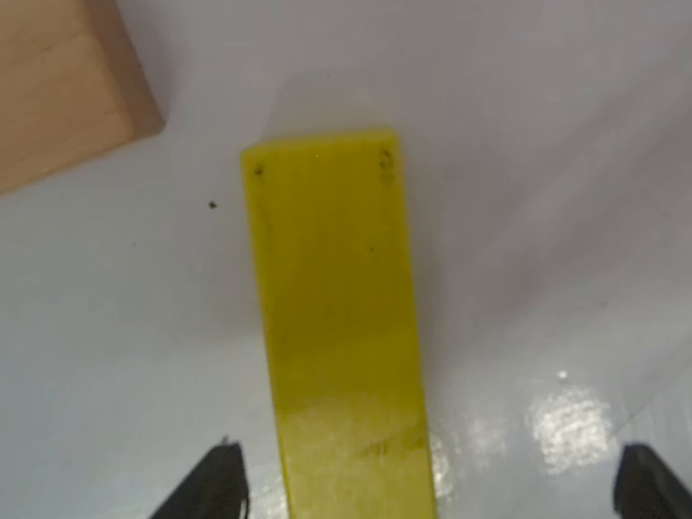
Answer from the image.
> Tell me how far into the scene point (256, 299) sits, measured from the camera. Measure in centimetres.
approximately 12.5 centimetres
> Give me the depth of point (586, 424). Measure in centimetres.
approximately 12.8 centimetres
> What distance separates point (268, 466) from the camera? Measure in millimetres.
approximately 134 millimetres
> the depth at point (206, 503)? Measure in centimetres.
approximately 9.1 centimetres
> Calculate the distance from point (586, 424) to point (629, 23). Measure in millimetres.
approximately 81 millimetres
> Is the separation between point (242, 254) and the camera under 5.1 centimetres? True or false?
false
